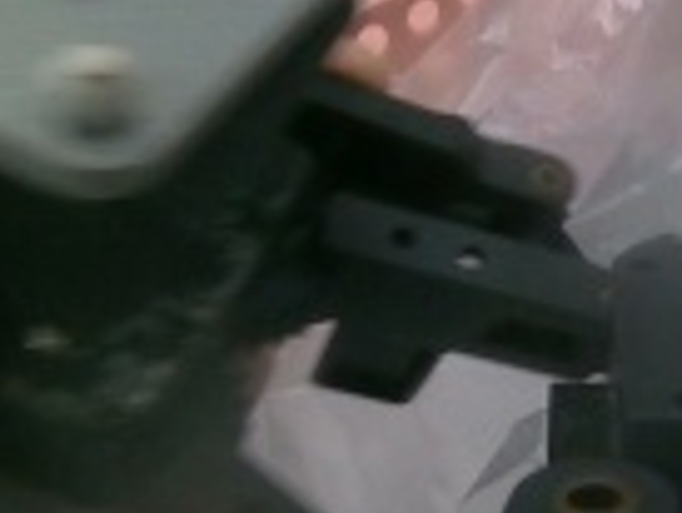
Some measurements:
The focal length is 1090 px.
* **range delta the surface at (455,276) minus the surface at (669,385):** 3.9 cm
* **the surface at (112,311) distance from lens:** 11.1 cm
* **true distance the surface at (659,450) to the surface at (246,371):** 5.0 cm
* **depth to the surface at (659,450):** 9.4 cm
* **camera range to the surface at (565,435):** 10.6 cm
* **the surface at (246,371) z distance from camera:** 12.6 cm
* **the surface at (216,480) z-depth:** 10.6 cm
